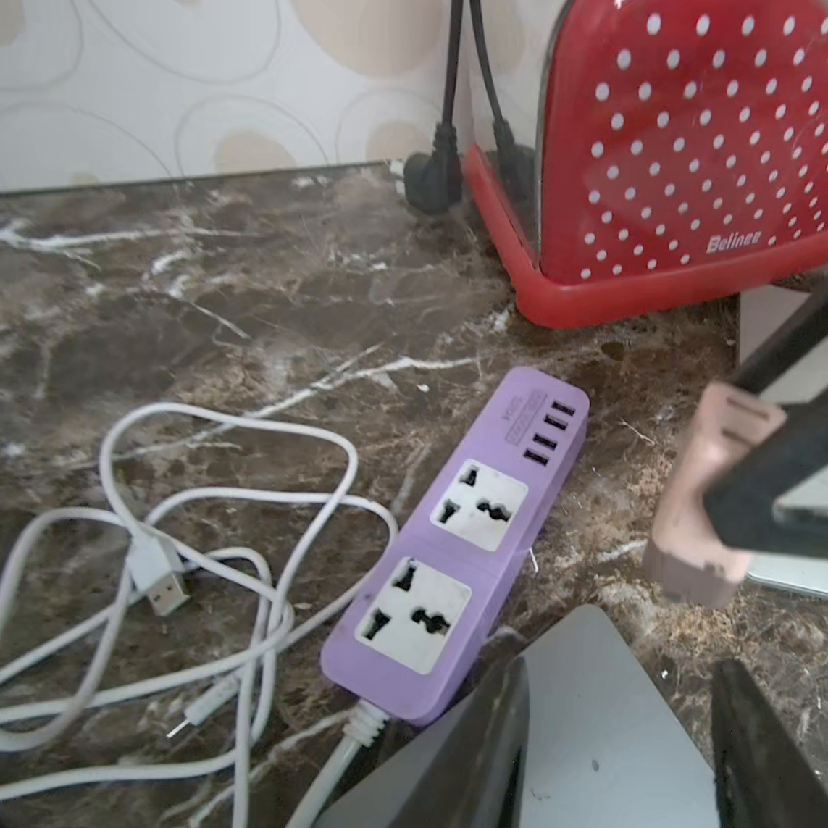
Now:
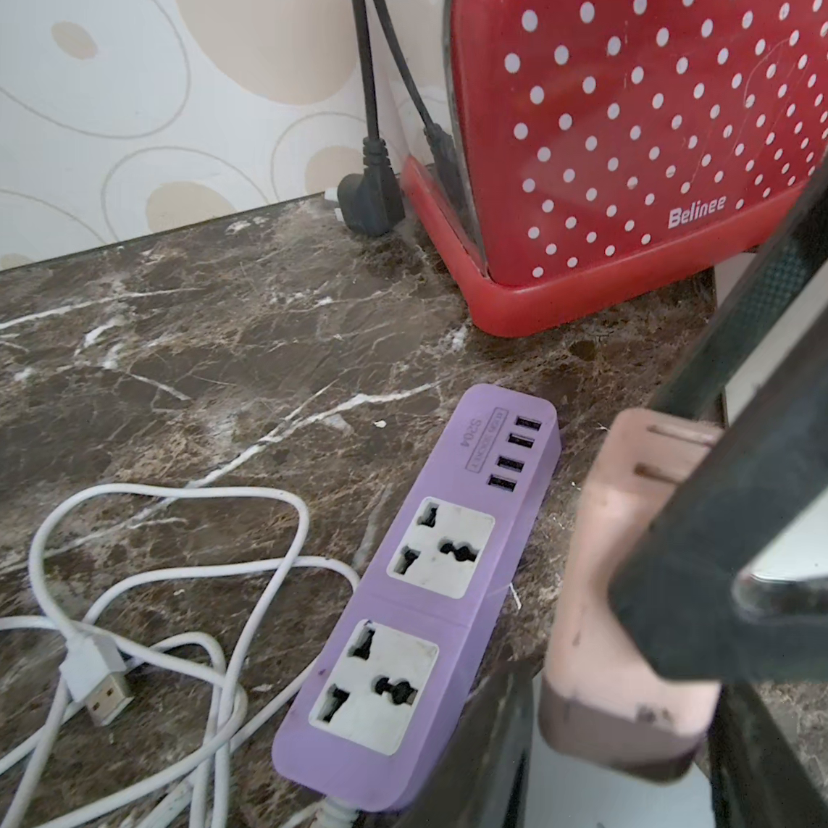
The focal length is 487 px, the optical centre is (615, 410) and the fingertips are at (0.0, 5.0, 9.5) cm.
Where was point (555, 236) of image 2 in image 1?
[607, 244]
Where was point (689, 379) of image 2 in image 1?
[758, 371]
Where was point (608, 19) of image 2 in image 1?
[690, 66]
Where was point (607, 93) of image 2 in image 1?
[676, 128]
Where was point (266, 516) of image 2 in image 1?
[313, 455]
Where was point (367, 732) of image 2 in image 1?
[405, 653]
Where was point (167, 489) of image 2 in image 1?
[225, 416]
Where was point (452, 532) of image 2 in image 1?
[489, 493]
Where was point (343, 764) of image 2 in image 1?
[382, 676]
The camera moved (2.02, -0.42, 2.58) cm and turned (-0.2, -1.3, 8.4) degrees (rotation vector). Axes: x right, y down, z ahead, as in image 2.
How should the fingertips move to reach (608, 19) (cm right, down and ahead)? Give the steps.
Match in image 1: (690, 66)
Lens distortion: small, but non-square pixels can throw off triangulation
Estimated depth ≈ 19.6 cm
Right of the camera ≈ -0.3 cm
Down from the camera ≈ -14.8 cm
From the fingertips = (right, down, depth) - fingertips = (-0.3, -14.8, 19.6) - (0.0, 5.0, 9.5) = (-0.3, -19.8, 10.1) cm
Between the fingers? no
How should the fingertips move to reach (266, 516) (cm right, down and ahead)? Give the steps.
Match in image 1: (313, 455)
Lens distortion: small
Corrected for the turn = (313, 455) rotated by (0.2, 1.3, -8.4) degrees = (338, 495)
Disparity in x = 338 - 266 = 72 px
Pixels from centre = 338 - 615 = -277 px
Depth = (focal length × move right - pixels from centre × move ahead) / disparity = (487 × 2.02 - (-277) × 2.58) / 72 = (983.74 - (-714.66)) / 72 = 1698.4 / 72 = 23.6 cm
Right of the camera ≈ -17.0 cm
Down from the camera ≈ 4.8 cm
From the fingertips = (right, down, depth) - fingertips = (-17.0, 4.8, 23.6) - (0.0, 5.0, 9.5) = (-17.0, -0.2, 14.1) cm
Between the fingers? no
